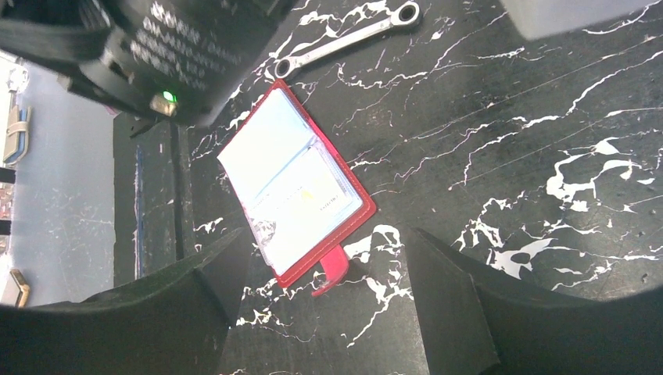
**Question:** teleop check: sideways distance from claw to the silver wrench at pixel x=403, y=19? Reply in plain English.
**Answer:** The lateral offset of the silver wrench at pixel x=403, y=19 from the gripper fingertips is 0.060 metres to the right.

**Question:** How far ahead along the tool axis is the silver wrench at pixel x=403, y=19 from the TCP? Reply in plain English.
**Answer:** Along the gripper's pointing direction, the silver wrench at pixel x=403, y=19 lies ahead of the fingertips by 0.189 metres.

